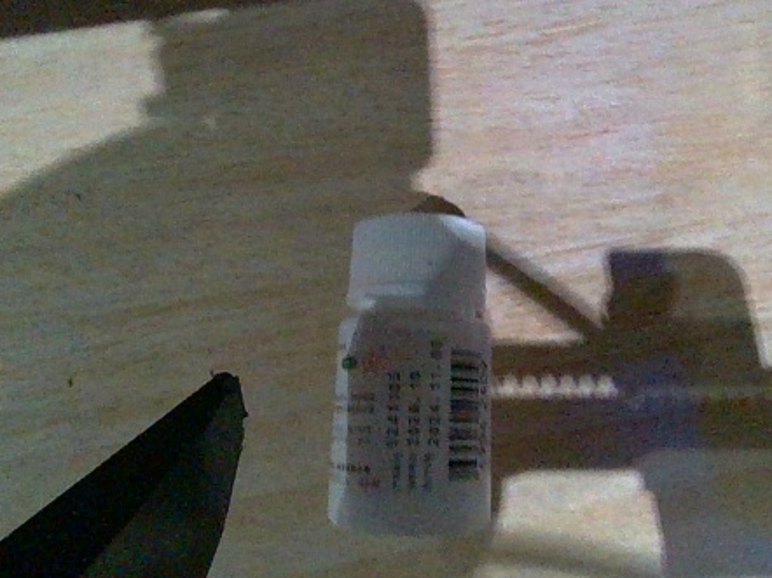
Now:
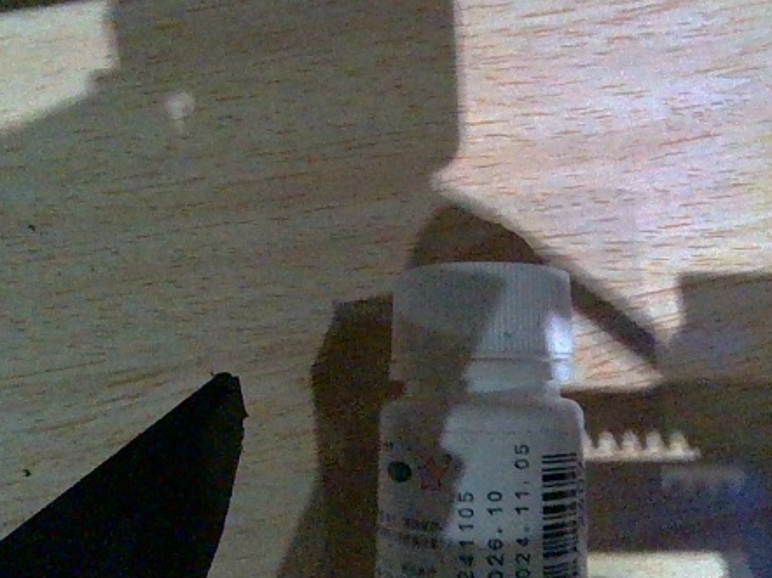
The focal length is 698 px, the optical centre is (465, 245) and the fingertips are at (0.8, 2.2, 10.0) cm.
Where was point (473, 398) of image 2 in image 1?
[404, 310]
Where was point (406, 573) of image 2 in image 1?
[351, 433]
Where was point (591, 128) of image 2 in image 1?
[515, 125]
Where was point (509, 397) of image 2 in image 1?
[430, 309]
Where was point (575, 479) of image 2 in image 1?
[478, 372]
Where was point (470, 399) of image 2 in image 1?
[402, 310]
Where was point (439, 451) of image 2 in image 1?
[377, 346]
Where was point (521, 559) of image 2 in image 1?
[433, 421]
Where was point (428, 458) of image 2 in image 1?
[370, 351]
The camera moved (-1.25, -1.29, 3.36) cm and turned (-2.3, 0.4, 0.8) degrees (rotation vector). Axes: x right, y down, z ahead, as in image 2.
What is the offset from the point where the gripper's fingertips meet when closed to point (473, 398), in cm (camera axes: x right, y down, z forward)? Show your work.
In image 1: (404, 310)
Lens distortion: small
With the camera's turn undone = (404, 310) rotated by (2.3, -0.4, -0.8) degrees = (400, 283)
Shift in y = 283 - 398 = -115 px
Pixels from centre = 283 - 245 = 38 px
Depth = (focal length * move down - pixels from centre * move ahead) / shift = (698 * (-1.29) - 38 * 3.36) / (-115) = (-900.42 - 127.68) / (-115) = -1028.1 / (-115) = 8.9 cm
Right of the camera = (x - centre x) * depth / focal length = (473 - 465) * 8.9 / 698 = 0.1 cm
Down from the camera = (y - centre y) * depth / focal length = (398 - 245) * 8.9 / 698 = 2.0 cm
Offset = (right, down, depth) - fingertips = (0.1, 2.0, 8.9) - (0.8, 2.2, 10.0) = (-0.7, -0.2, -1.1) cm
Between the fingers? yes
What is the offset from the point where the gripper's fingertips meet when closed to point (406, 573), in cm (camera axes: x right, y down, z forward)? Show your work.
In image 1: (351, 433)
Lens distortion: small
With the camera's turn undone = (351, 433) rotated by (2.3, -0.4, -0.8) degrees = (350, 405)
Shift in y = 405 - 573 = -168 px
Pixels from centre = 405 - 245 = 160 px
Depth = (focal length * move down - pixels from centre * move ahead) / shift = (698 * (-1.29) - 160 * 3.36) / (-168) = (-900.42 - 537.6) / (-168) = -1438.02 / (-168) = 8.6 cm
Right of the camera = (x - centre x) * depth / focal length = (406 - 465) * 8.6 / 698 = -0.7 cm
Down from the camera = (y - centre y) * depth / focal length = (573 - 245) * 8.6 / 698 = 4.0 cm
Offset = (right, down, depth) - fingertips = (-0.7, 4.0, 8.6) - (0.8, 2.2, 10.0) = (-1.5, 1.8, -1.4) cm
Between the fingers? yes
